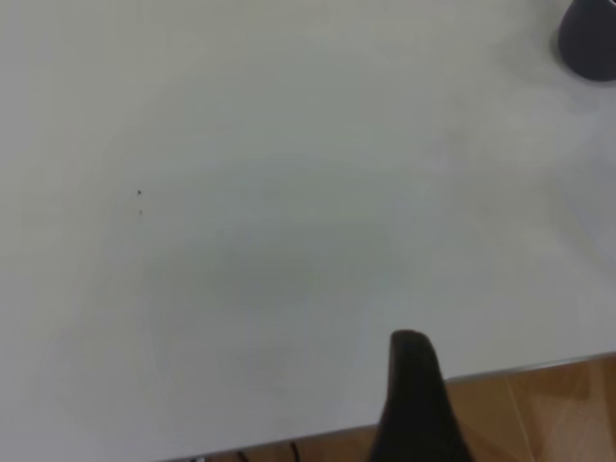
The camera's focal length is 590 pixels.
The estimated depth of the cup at (589, 38) from the camera is 57.4 centimeters.
Comparing the surface at (270, 28) with the surface at (286, 317), the object at greater depth is the surface at (270, 28).
The cup at (589, 38) and the surface at (270, 28) are 31.8 centimeters apart.
Between the surface at (553, 424) and the surface at (181, 82), the one that lies farther from the camera is the surface at (553, 424).
The photo places the surface at (563, 54) at a depth of 61.2 centimeters.
From the viewpoint of this photo, the surface at (255, 209) is 53.5 centimeters away.
The distance between the lens and the surface at (508, 95) is 59.2 centimeters.
